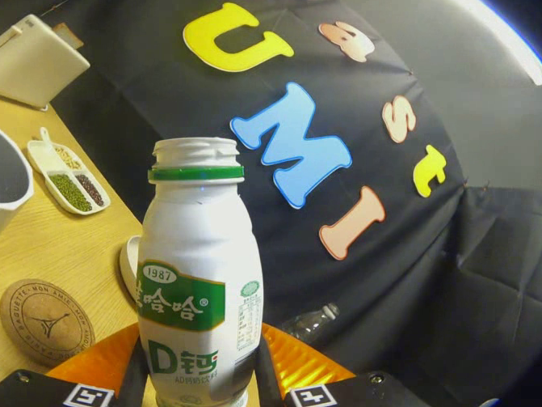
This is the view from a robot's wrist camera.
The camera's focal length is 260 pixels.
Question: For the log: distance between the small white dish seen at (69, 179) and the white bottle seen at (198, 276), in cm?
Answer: My estimate is 39.1 cm.

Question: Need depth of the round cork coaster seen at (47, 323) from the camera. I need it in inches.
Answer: Its depth is about 5.1 in.

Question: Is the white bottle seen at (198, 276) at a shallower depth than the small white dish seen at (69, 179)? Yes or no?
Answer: Yes.

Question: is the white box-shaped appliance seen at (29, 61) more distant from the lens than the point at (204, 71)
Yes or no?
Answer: No.

